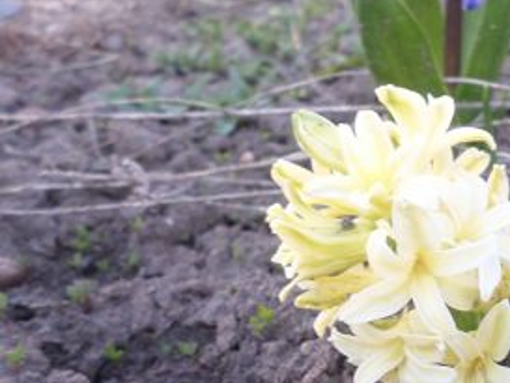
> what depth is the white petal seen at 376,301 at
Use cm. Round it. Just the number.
40
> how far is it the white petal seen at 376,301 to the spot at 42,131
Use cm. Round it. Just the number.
34
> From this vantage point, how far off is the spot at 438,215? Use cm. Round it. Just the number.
39
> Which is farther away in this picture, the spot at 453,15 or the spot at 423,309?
spot at 453,15
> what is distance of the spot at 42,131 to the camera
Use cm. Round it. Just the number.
68
